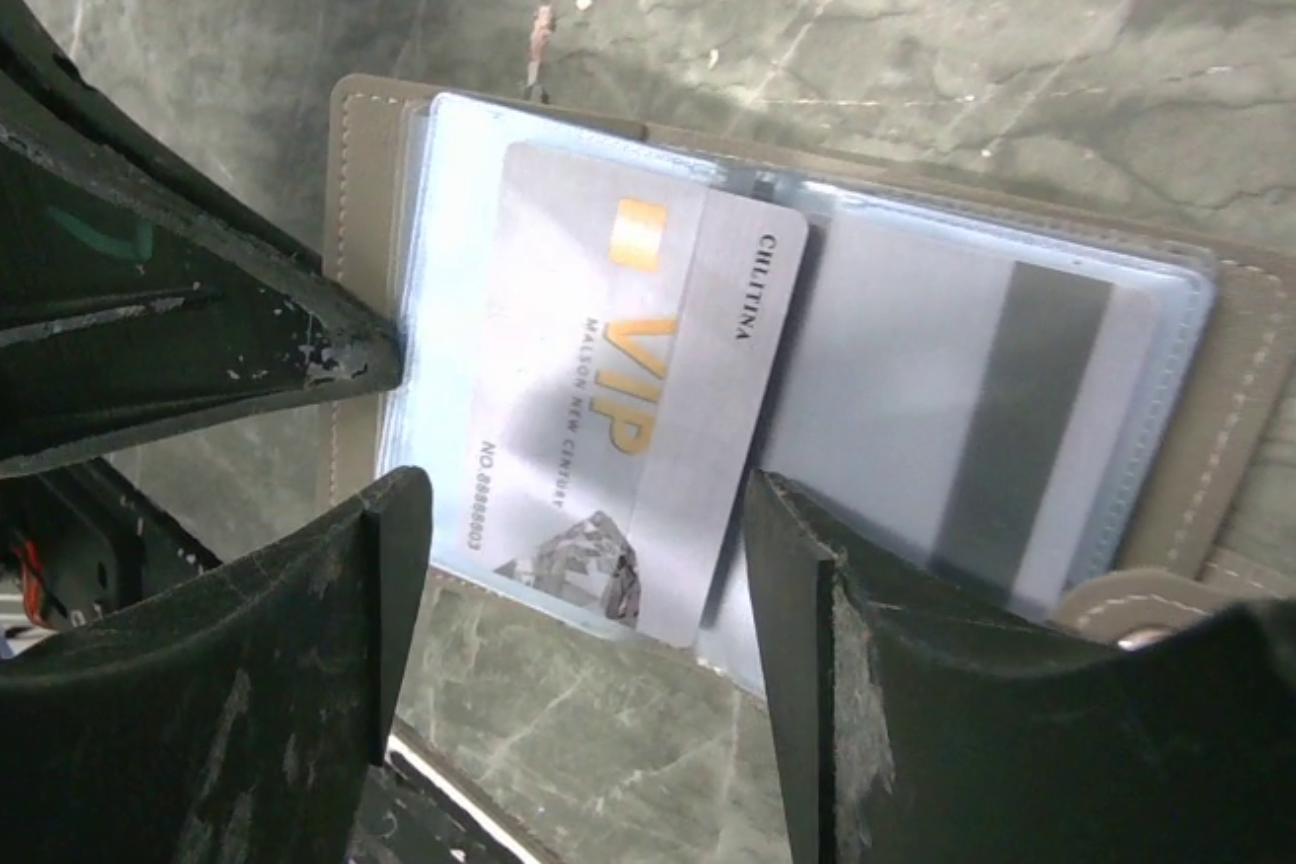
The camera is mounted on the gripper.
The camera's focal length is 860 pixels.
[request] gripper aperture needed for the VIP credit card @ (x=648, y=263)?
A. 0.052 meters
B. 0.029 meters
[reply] A
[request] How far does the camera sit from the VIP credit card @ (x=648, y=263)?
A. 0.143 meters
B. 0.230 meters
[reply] A
